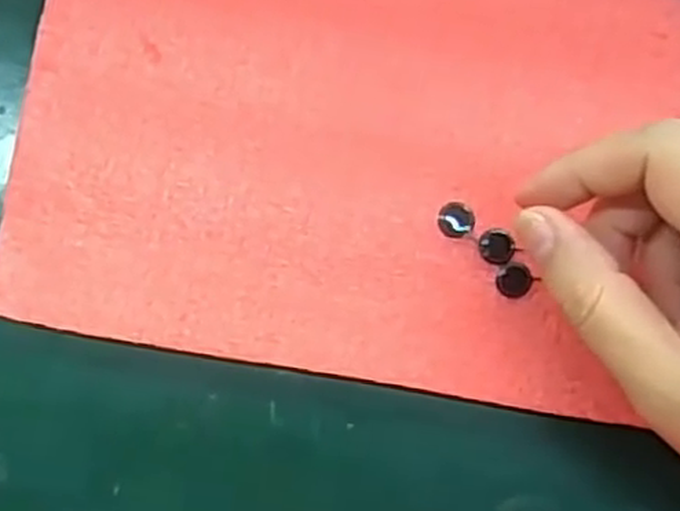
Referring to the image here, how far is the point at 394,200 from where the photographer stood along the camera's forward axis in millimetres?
284

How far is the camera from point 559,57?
11.44 inches

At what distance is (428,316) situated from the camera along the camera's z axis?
281mm

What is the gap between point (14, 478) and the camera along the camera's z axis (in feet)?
0.924

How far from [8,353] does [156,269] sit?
0.051 meters

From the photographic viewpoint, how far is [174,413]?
0.933ft

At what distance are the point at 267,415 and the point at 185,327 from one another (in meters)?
0.037

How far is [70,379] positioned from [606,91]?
0.616 feet

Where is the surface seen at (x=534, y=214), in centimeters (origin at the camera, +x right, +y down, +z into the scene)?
(5.3, -1.1, 24.8)

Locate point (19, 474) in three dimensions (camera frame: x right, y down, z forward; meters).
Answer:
(-0.096, 0.066, 0.282)

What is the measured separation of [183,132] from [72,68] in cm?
4.0

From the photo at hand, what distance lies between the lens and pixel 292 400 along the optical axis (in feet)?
0.937

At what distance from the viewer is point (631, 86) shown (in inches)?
11.41

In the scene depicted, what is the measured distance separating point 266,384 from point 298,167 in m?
0.067

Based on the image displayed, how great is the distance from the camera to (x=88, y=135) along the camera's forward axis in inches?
11.17

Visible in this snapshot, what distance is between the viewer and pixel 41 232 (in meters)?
0.282

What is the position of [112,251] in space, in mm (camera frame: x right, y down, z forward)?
(-68, -1, 281)

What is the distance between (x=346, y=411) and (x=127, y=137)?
0.107 metres
